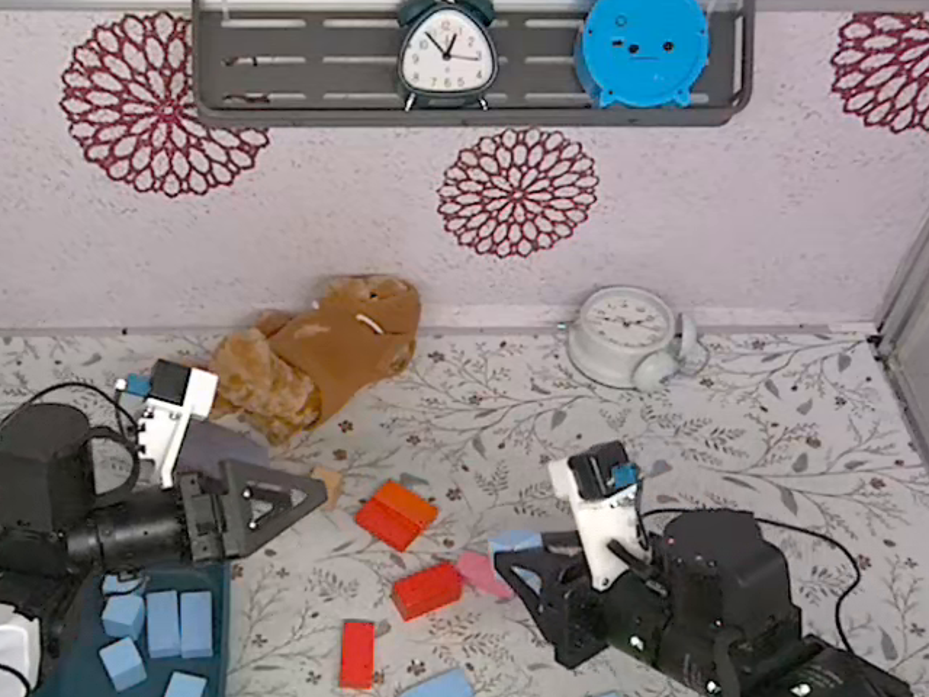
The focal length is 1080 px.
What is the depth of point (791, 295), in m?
1.25
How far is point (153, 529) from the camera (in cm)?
73.2
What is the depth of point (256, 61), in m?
1.03
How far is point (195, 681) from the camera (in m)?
0.93
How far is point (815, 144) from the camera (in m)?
1.10
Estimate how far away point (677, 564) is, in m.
0.63
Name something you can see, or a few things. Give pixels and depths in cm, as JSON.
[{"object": "dark green alarm clock", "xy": [449, 66], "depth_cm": 92.1}, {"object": "white alarm clock", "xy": [626, 334], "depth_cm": 119.6}]
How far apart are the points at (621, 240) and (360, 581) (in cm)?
48.8
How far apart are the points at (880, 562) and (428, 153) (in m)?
0.60
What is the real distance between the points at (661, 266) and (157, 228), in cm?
56.8
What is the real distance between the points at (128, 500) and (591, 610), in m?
0.32
